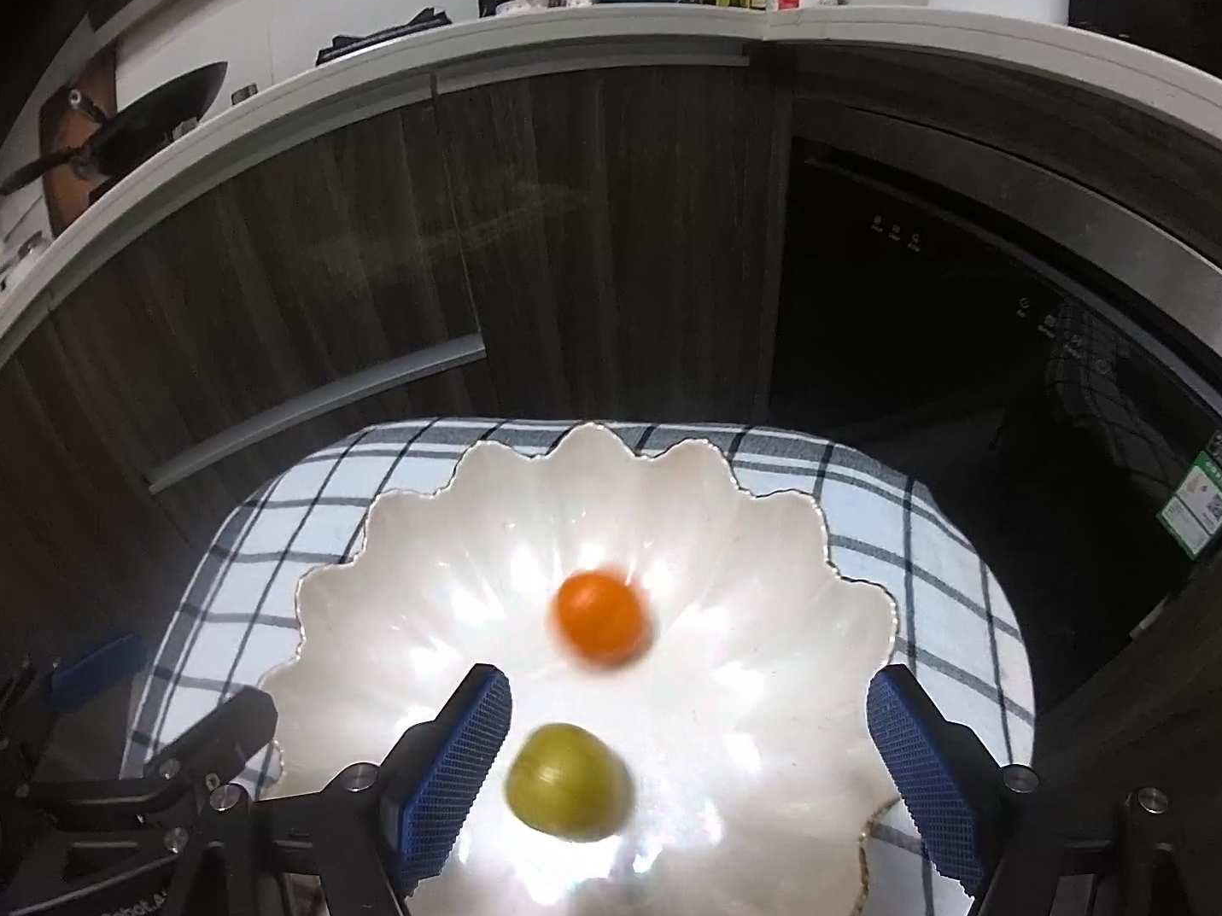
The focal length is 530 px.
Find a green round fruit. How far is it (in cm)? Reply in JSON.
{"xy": [566, 780], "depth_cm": 18.0}
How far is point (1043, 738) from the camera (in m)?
0.425
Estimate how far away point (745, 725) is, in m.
0.235
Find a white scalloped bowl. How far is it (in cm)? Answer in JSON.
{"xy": [409, 566], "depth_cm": 25.8}
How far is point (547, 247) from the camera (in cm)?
54.9
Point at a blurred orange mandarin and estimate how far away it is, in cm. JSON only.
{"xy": [600, 616], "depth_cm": 24.1}
